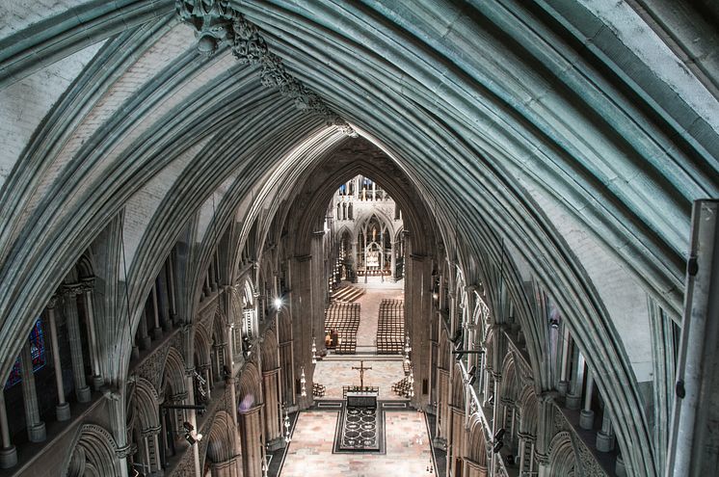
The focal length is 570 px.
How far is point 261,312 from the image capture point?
76.6 feet

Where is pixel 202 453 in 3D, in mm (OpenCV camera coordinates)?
(-4596, 6308, 16750)

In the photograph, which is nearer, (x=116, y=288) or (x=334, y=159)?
(x=116, y=288)

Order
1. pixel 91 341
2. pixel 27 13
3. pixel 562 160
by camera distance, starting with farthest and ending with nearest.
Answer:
pixel 91 341 → pixel 27 13 → pixel 562 160

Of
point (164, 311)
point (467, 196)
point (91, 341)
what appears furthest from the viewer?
point (164, 311)

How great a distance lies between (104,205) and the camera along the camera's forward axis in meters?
10.1

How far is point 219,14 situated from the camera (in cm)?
651

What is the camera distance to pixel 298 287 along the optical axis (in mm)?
28250

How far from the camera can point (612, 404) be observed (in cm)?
725

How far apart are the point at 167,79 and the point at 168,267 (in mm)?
7329

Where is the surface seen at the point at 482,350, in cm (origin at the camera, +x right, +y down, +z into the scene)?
(353, 321, 1641)

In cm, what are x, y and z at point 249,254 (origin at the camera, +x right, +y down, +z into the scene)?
(-414, 61, 2139)

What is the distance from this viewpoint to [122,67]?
304 inches

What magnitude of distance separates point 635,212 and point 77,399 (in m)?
10.9

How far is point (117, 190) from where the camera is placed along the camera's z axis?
1029 cm

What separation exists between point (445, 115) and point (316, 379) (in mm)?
26604

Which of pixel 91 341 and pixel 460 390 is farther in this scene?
pixel 460 390

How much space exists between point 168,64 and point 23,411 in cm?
647

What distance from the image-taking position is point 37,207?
8742 mm

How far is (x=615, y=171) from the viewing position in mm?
3891

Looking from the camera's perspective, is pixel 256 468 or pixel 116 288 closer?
pixel 116 288

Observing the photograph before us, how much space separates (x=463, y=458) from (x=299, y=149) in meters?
11.8

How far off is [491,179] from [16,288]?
23.7 feet
